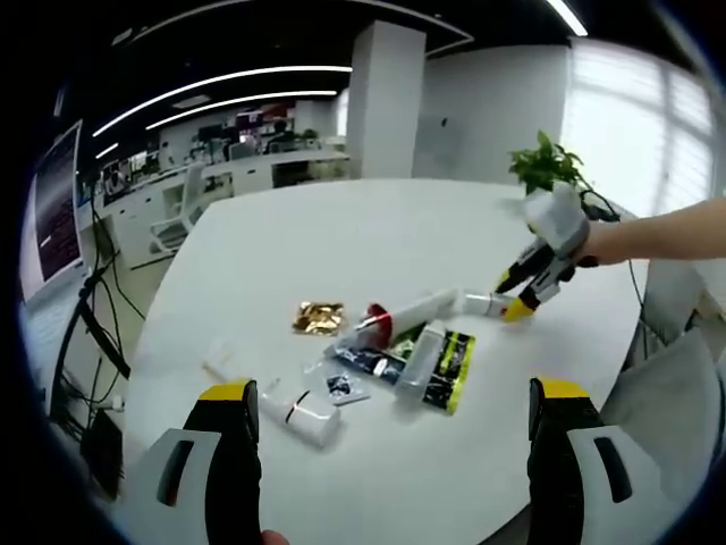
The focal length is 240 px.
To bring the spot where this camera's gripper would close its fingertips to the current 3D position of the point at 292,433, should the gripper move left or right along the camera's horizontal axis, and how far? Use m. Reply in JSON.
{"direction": "left", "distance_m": 0.087}

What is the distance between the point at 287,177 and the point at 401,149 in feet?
5.101

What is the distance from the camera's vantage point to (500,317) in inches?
13.18

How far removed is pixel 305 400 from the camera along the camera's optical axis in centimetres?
18.9

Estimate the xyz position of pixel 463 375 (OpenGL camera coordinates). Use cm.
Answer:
(8.9, -10.9, -25.2)

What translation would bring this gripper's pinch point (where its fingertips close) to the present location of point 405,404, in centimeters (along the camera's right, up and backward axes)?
(2.2, -7.6, -9.8)

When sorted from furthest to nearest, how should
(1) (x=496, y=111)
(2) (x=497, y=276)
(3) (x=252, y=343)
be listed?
(1) (x=496, y=111) > (2) (x=497, y=276) > (3) (x=252, y=343)

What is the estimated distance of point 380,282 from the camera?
15.73 inches

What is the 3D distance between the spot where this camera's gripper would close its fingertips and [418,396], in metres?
0.107

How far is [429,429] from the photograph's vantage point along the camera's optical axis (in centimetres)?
19.9

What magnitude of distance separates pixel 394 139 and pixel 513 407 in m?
2.935

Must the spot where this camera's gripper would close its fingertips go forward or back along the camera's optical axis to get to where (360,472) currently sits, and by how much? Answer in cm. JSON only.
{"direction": "forward", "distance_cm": 3.5}

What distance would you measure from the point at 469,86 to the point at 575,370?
3.330 meters

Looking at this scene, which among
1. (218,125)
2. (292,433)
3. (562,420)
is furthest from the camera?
(218,125)

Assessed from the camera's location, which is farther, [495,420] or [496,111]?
[496,111]

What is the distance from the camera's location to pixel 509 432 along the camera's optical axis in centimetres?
19.0

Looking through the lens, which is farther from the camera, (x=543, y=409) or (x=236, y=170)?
(x=236, y=170)

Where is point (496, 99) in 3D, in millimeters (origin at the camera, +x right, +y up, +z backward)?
(1273, 2089, -1977)

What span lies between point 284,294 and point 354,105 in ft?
9.528

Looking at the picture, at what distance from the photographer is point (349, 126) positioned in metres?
2.536

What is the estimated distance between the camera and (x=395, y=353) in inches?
10.79

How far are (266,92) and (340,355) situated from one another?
6197 millimetres

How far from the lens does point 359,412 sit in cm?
21.2

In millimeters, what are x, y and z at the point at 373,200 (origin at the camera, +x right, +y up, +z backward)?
(-42, 273, -793)

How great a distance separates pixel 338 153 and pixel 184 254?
233.5 cm

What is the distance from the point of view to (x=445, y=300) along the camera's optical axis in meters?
0.320

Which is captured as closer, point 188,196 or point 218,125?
point 188,196
